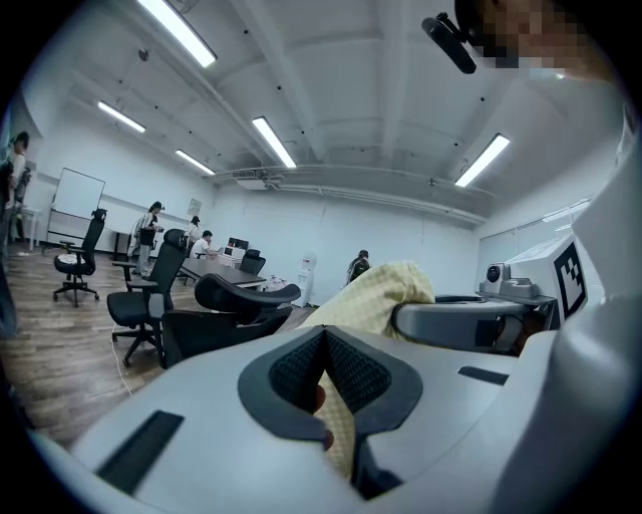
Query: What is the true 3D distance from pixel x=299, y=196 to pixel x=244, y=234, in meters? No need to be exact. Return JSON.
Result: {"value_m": 2.17}
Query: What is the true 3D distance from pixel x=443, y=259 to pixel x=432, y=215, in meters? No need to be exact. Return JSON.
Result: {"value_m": 1.18}
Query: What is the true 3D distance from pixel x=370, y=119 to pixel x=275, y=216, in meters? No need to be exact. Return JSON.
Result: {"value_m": 3.49}
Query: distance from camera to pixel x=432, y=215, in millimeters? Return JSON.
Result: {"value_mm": 3411}
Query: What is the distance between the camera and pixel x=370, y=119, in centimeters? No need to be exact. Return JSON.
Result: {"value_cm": 228}
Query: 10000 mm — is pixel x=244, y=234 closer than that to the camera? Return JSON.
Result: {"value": true}
